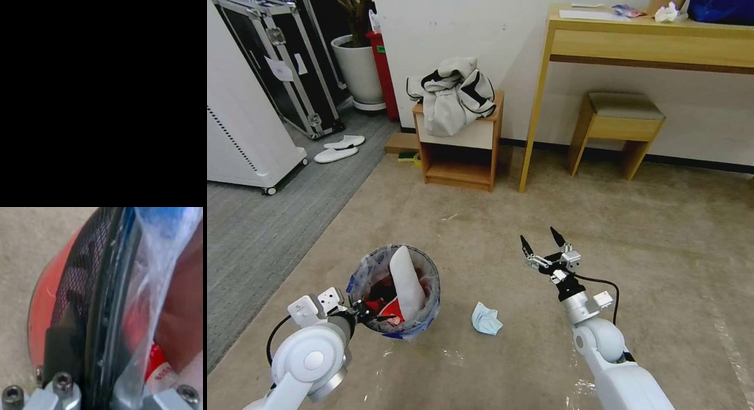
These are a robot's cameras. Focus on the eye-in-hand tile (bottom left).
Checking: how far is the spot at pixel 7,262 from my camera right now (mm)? 397
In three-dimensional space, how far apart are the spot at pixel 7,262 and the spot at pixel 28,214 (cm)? 7.9
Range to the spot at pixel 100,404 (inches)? 3.9
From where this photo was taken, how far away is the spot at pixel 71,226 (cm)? 46.5
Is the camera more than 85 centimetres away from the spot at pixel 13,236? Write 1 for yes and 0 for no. 0
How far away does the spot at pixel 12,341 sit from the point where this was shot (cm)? 37.8
